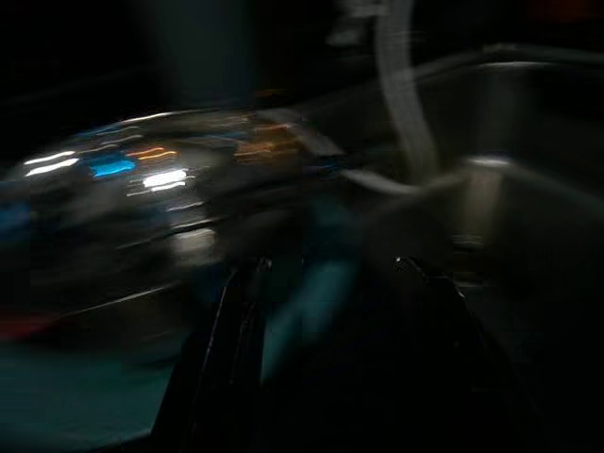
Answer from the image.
How far away from the viewer does the spot at (524, 68) sit, in centimetres? No need to be exact. That's 61cm.
Is the spot at (233, 366) set back farther from the camera than the spot at (328, 34)? (Y/N) N
What's the distance to the spot at (348, 29) from the camera position, in centimetres? No need to be exact. The spot at (348, 29) sits about 55cm away.
Roughly how far is the spot at (524, 68) from the spot at (233, 366) in the actual scene, in centimetres? No need to be exact. They're about 71cm apart.
